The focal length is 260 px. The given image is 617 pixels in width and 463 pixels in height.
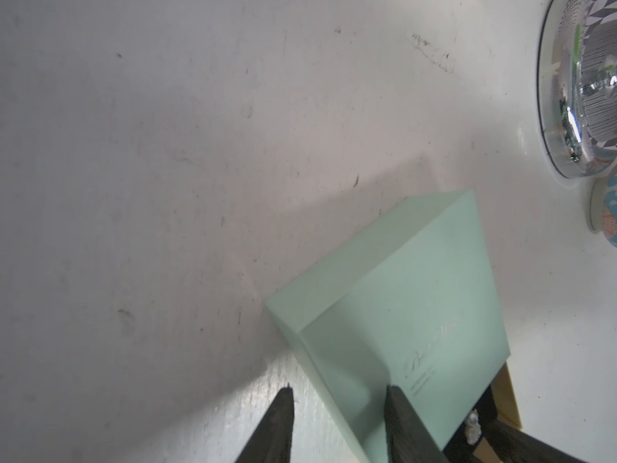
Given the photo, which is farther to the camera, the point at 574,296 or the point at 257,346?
the point at 574,296

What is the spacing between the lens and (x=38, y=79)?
0.075 meters

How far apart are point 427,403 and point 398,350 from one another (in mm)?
31

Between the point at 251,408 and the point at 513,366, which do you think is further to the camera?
the point at 513,366

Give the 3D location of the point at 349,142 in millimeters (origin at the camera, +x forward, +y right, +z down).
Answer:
(125, 20, -40)

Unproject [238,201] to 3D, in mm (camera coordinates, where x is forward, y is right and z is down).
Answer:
(101, -27, -10)

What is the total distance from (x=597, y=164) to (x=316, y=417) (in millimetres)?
302

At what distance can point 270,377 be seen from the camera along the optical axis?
0.110 metres

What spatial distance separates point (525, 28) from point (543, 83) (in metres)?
0.041

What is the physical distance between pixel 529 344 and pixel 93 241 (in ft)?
1.038

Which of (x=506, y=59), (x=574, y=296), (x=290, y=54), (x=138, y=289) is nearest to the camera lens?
(x=138, y=289)

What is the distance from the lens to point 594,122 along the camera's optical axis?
20.9cm

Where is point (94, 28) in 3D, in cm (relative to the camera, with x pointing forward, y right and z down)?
(8.0, -6.4, -5.7)

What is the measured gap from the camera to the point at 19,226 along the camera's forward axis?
7.4 centimetres

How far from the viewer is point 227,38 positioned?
0.097 meters

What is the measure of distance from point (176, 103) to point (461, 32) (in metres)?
0.174

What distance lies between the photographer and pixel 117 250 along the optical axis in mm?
84

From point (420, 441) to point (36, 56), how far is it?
14.1 centimetres

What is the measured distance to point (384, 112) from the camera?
5.29 inches

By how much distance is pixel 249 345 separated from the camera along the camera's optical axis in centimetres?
10.5

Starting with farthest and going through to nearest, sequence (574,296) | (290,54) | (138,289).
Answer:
(574,296) > (290,54) > (138,289)

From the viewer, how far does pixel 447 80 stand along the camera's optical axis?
6.18 inches
